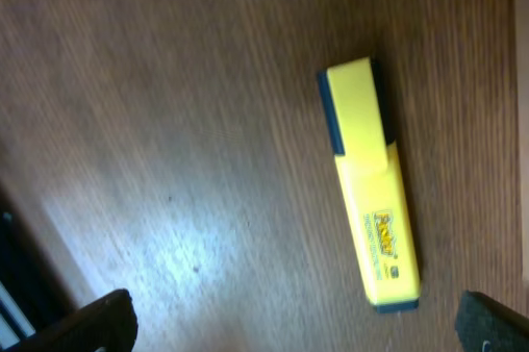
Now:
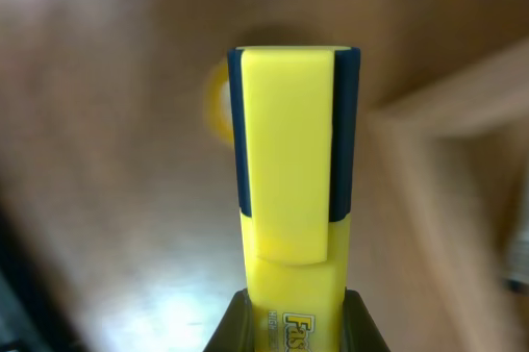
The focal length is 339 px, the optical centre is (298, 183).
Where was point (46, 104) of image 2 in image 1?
out of view
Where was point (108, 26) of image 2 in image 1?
out of view
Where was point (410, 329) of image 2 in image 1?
[482, 228]
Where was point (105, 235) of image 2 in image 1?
[34, 47]
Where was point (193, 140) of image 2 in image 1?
out of view
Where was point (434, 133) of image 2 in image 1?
out of view
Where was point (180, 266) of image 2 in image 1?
[148, 105]
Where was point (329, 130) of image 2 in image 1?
moved
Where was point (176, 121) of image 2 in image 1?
out of view
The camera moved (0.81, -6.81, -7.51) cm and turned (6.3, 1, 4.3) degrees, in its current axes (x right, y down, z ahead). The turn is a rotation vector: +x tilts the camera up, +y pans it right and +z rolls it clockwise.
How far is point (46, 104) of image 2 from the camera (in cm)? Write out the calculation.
Same point in image 1: out of view, so can't triangulate
Depth by eye ≈ 20.0 cm
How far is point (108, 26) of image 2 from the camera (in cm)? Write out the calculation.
Same point in image 1: out of view, so can't triangulate
Depth by eye ≈ 18.7 cm
